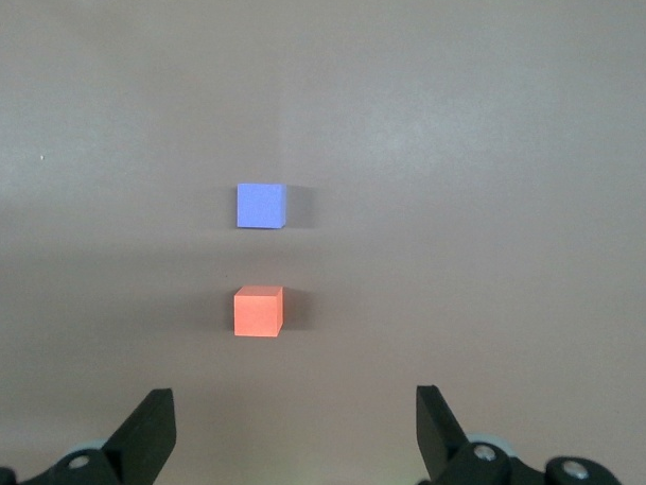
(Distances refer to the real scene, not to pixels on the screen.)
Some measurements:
The segment joining the spot at pixel (x=577, y=140) and the spot at pixel (x=117, y=74) has a length of 67.8 centimetres.
The distance between the lens and the spot at pixel (x=350, y=88) is 59.1 centimetres.
Measured from the camera, the spot at pixel (x=117, y=74) is 60.3 centimetres away.
As far as I can tell, the spot at pixel (x=419, y=99) is 58.8 centimetres from the camera.
The distance between the lens and the spot at pixel (x=246, y=309) is 58.4 centimetres.
The image puts the spot at pixel (x=178, y=81) at a depth of 60.0 centimetres.
Relative to the camera, the spot at pixel (x=577, y=140) sits at a depth of 58.6 centimetres.
